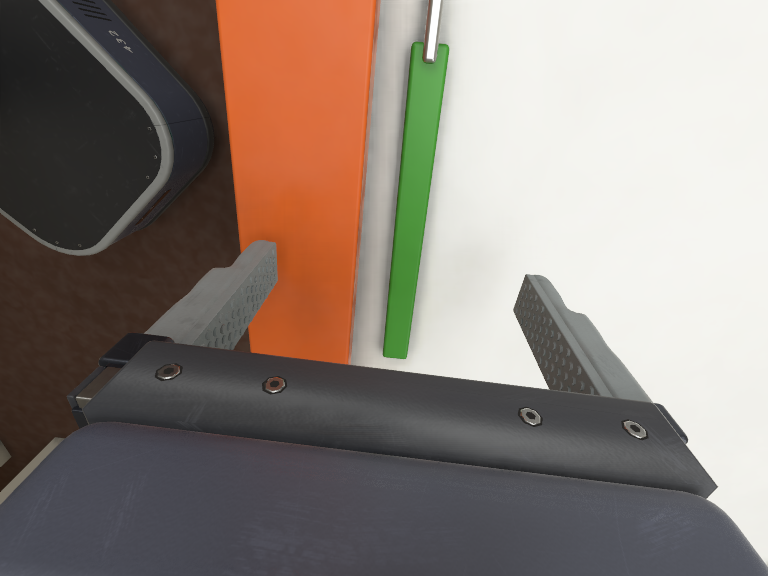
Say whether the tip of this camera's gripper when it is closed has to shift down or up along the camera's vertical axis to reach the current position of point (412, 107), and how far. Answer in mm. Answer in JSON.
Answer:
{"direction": "up", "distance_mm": 75}

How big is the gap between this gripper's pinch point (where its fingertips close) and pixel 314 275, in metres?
0.050

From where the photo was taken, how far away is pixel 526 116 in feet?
0.542

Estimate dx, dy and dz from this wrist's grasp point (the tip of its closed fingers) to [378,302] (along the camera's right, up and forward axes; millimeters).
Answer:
(-10, -14, 57)

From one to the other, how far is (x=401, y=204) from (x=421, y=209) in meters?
0.010

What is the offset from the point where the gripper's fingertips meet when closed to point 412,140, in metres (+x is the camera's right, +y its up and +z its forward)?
(0.007, 0.063, 0.002)

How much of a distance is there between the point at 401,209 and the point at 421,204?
0.034ft

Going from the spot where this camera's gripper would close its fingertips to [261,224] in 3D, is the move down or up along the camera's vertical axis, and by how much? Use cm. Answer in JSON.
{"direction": "up", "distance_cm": 2.6}

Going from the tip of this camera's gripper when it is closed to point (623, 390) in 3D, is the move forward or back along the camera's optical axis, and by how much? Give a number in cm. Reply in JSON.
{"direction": "back", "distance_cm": 6.5}

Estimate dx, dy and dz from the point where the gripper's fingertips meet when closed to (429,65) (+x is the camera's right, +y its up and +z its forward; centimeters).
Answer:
(1.3, 8.8, -1.3)

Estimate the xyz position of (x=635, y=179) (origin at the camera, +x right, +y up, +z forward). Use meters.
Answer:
(0.123, 0.053, 0.176)

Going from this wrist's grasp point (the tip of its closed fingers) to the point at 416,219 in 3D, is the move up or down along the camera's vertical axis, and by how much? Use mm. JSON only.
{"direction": "up", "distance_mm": 30}

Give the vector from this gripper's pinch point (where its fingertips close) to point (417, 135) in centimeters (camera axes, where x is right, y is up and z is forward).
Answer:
(0.9, 6.5, 0.1)

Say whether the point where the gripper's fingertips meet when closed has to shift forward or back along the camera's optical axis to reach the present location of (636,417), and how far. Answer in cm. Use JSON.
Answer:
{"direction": "back", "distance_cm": 9.0}

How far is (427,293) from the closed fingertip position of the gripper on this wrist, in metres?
0.056

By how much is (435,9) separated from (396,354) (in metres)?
0.176

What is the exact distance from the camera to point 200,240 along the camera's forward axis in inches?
43.11

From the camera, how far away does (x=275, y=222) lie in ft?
0.574

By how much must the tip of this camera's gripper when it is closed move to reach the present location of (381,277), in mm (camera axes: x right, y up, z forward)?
(-8, 1, 48)

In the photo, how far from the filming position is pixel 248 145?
0.518ft
